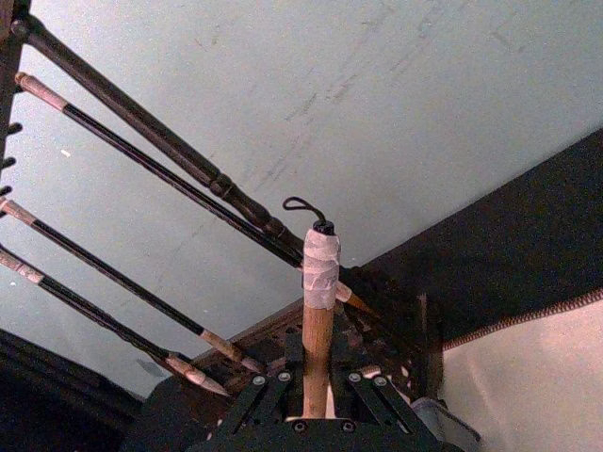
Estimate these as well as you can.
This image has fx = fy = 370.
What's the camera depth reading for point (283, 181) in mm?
404
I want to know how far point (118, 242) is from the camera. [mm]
550
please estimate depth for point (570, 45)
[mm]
264
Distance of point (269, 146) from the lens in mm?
379
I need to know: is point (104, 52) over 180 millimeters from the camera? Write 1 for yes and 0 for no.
1
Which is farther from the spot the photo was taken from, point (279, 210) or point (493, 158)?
point (279, 210)
